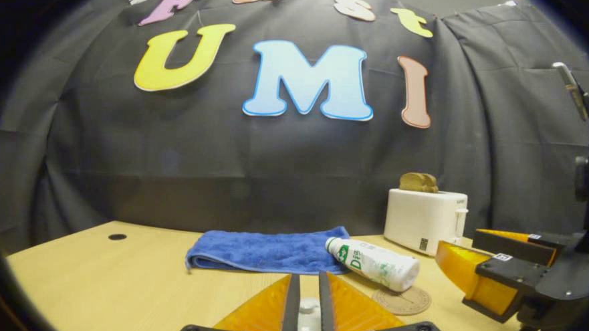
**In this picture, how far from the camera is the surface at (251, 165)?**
~59.1cm.

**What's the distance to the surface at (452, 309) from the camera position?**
~16.5cm.

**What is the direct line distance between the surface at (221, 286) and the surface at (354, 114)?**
~60.7cm.

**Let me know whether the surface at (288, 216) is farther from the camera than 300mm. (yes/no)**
Yes.

